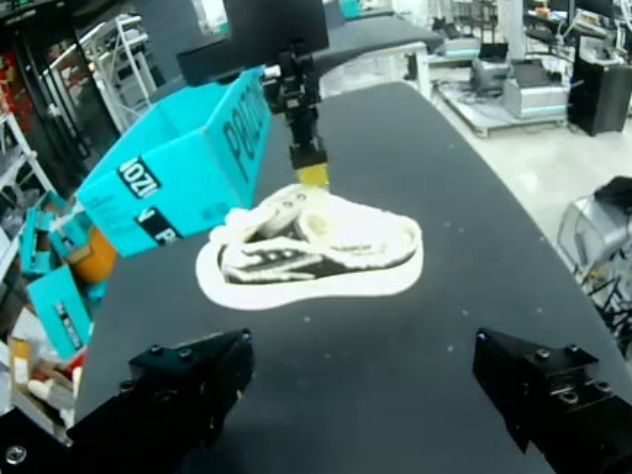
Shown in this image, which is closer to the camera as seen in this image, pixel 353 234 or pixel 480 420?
pixel 480 420

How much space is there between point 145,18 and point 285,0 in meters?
1.727

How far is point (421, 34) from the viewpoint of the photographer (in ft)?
3.749

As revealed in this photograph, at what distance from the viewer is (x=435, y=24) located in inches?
104.74

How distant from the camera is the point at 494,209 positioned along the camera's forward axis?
0.341 metres

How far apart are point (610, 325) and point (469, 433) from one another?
918 millimetres

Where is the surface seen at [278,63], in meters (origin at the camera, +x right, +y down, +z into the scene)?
(-0.031, -0.125, 0.198)

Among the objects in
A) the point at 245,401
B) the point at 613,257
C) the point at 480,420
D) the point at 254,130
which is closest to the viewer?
the point at 480,420

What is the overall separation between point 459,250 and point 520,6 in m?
2.071

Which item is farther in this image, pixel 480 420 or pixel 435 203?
pixel 435 203

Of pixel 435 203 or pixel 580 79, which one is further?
pixel 580 79

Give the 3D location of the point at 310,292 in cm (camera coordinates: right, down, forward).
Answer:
(-0.7, 5.9, 32.6)

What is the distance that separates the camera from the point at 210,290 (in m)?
0.343

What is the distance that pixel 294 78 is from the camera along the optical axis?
7.97 inches

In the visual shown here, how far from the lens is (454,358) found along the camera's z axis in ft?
0.791

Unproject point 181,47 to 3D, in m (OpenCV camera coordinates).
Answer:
(-0.784, -1.018, 1.355)

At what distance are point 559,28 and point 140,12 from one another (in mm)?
2583

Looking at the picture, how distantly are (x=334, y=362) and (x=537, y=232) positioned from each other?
0.273 meters

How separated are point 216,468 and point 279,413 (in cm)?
9.3

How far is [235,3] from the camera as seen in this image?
15.8 cm

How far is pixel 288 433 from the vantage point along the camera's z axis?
9.39 inches

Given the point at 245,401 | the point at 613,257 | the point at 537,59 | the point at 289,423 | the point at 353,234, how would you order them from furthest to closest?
the point at 537,59, the point at 613,257, the point at 353,234, the point at 245,401, the point at 289,423

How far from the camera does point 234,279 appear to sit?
319 millimetres
